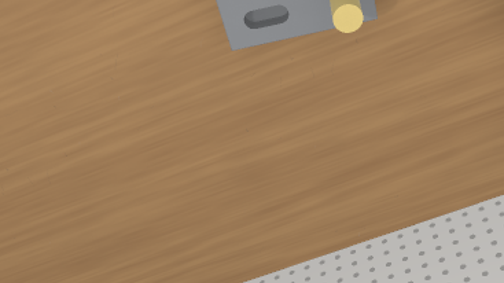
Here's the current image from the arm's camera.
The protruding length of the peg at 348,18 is 1.2in.
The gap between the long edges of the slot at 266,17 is 0.4in.
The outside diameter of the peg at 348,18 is 0.6in.
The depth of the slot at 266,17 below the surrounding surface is 0.4in.
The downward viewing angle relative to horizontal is 57°.
